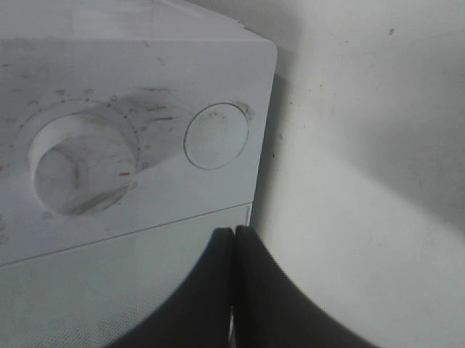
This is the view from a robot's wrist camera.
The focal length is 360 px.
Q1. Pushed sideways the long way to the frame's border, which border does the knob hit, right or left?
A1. right

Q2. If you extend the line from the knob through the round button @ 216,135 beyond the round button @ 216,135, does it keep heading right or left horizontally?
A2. right

